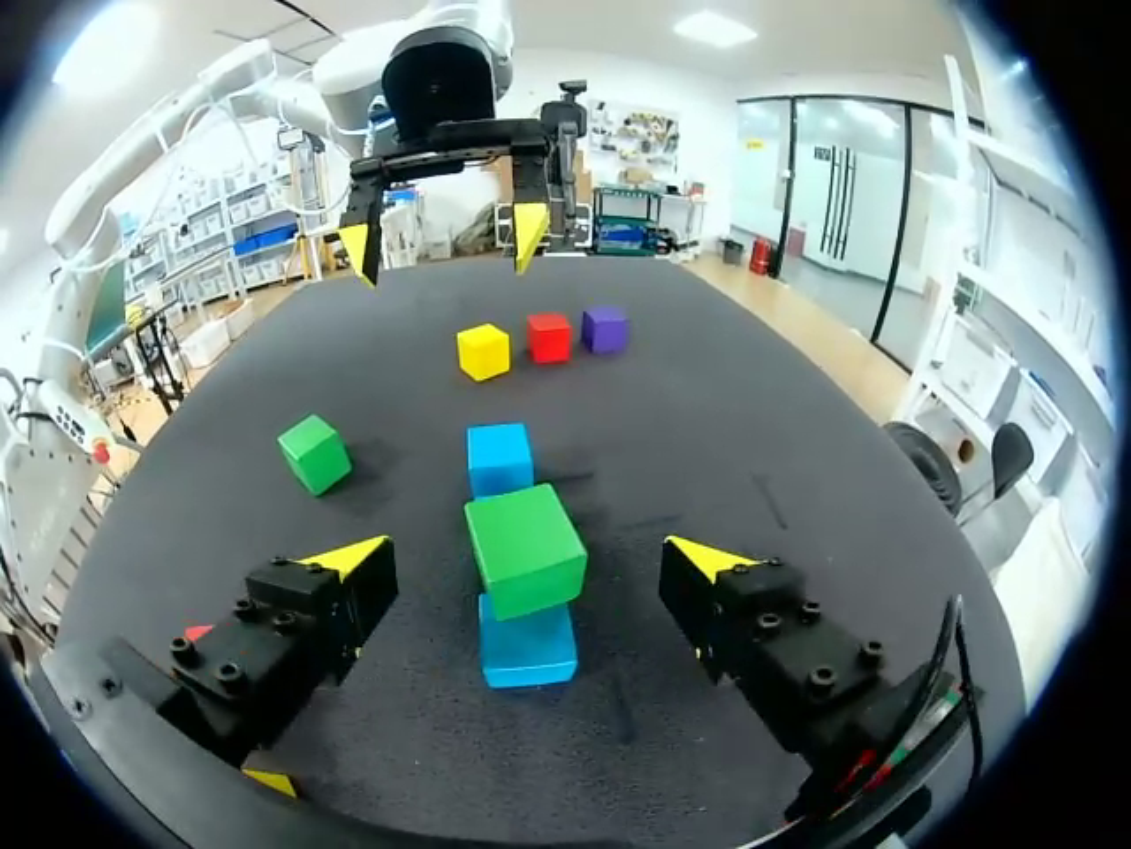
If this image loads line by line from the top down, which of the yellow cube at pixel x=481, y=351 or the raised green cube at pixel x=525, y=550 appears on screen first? the yellow cube
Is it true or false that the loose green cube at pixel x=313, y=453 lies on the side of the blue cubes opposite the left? false
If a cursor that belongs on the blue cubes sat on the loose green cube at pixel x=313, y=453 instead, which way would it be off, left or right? left
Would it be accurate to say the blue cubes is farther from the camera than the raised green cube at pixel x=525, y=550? yes
